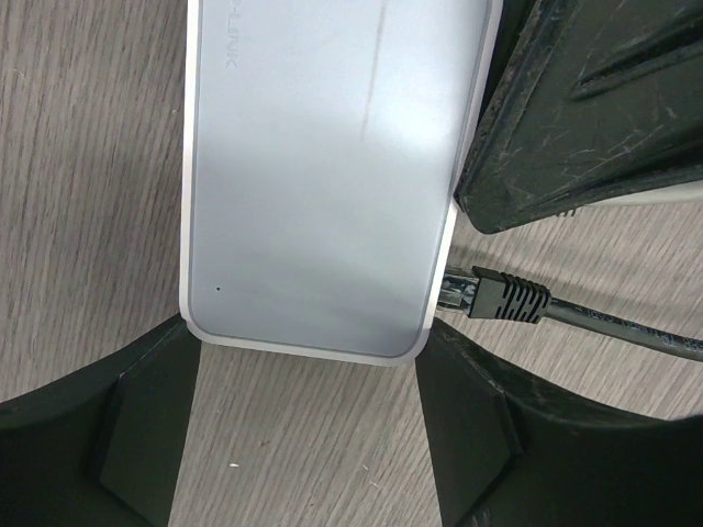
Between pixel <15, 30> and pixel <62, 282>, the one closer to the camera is pixel <15, 30>.
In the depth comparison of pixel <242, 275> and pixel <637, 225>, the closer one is pixel <242, 275>.
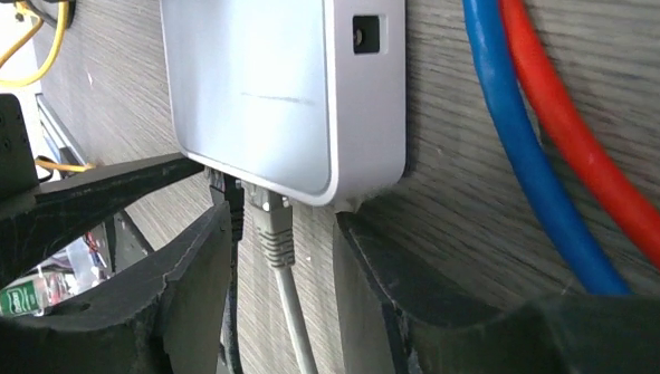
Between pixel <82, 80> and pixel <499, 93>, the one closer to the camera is pixel <499, 93>.
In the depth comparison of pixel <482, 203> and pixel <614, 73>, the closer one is pixel <614, 73>.
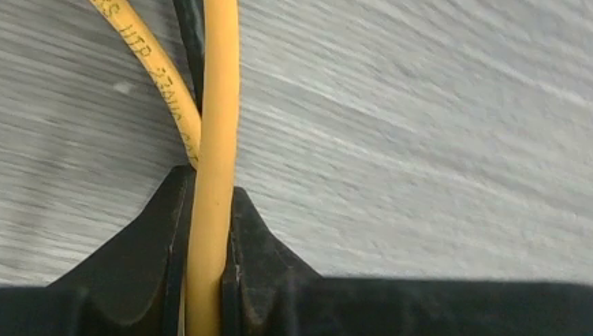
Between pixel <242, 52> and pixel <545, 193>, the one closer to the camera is pixel <242, 52>.
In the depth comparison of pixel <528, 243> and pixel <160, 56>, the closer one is pixel <160, 56>.
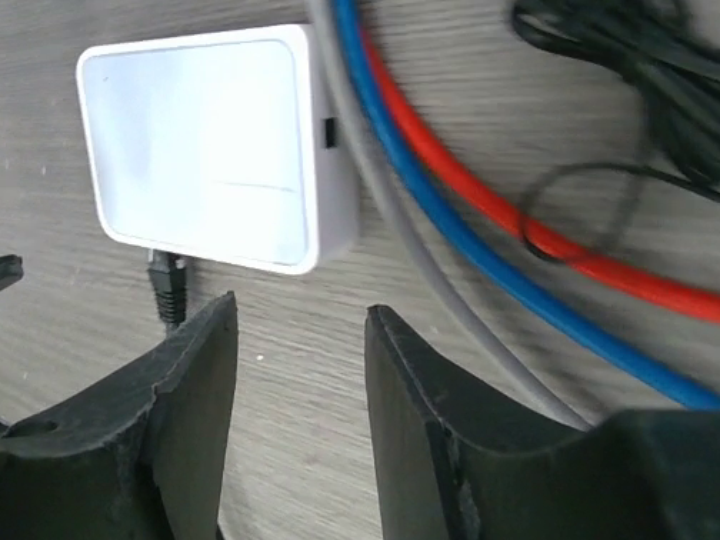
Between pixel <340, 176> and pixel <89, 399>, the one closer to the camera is pixel <89, 399>.
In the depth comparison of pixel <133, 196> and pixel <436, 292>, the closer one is pixel <436, 292>.
